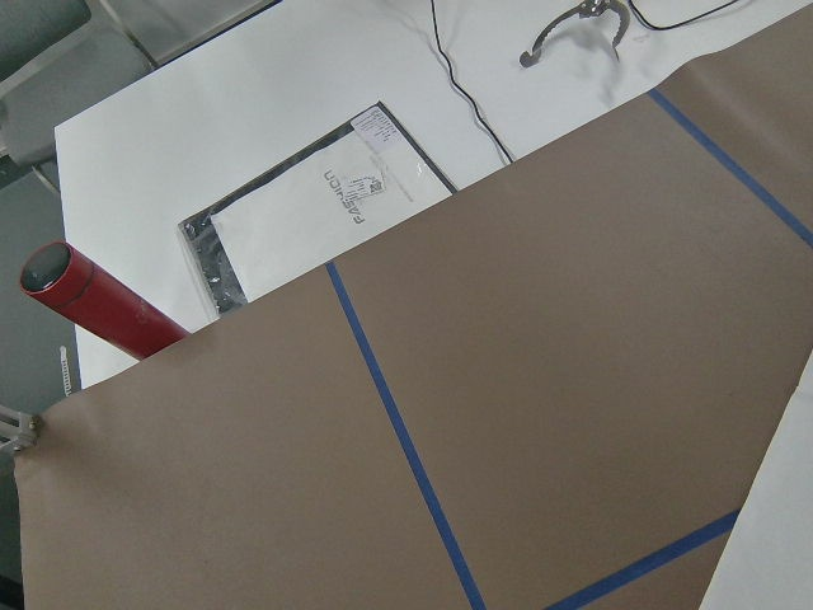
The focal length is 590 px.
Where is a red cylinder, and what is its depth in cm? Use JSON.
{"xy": [60, 276], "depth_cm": 57.2}
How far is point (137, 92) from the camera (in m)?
1.091
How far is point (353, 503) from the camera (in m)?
0.521
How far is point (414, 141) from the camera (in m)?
0.848
